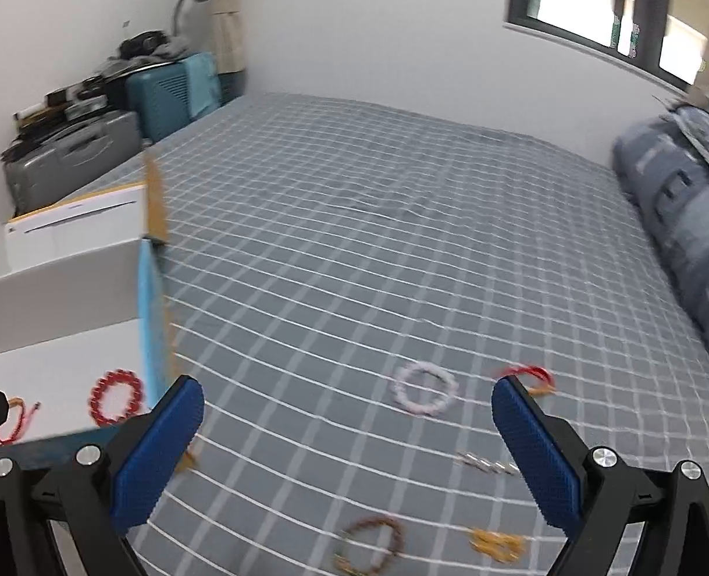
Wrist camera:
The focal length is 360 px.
Operator: which is nearer, the spot at <198, 71> or the spot at <380, 212>
Robot: the spot at <380, 212>
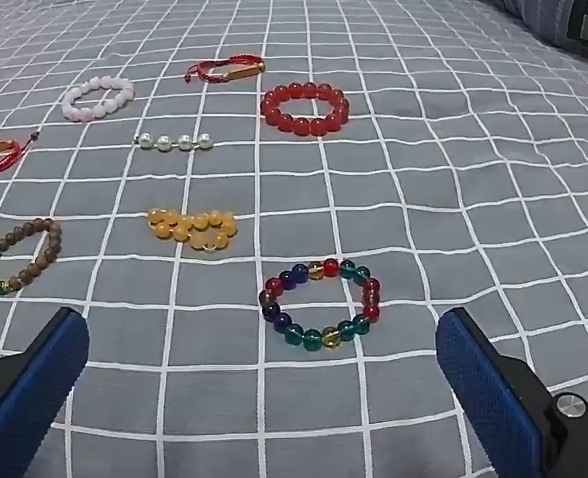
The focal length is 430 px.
Operator: which is nearer, the spot at <534, 76> or the spot at <354, 320>
Robot: the spot at <354, 320>
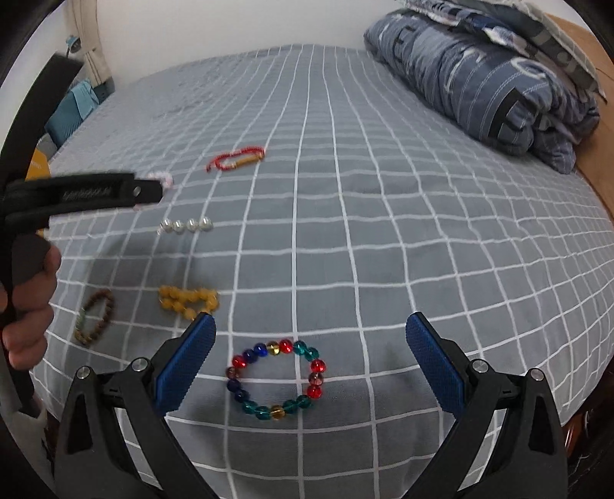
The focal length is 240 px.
Operator: which is nearer, the spot at <286, 225> or the spot at <241, 372>
Robot: the spot at <241, 372>
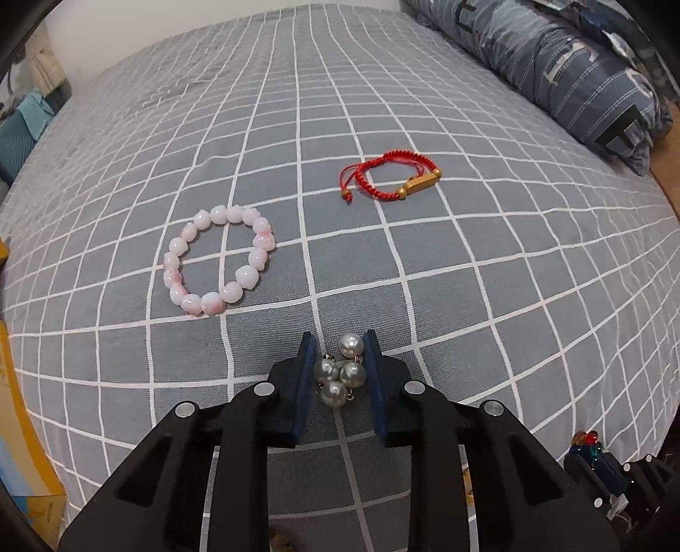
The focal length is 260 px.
Operator: which is nearer, the spot at <196, 390> or the spot at <420, 173>
Robot: the spot at <196, 390>
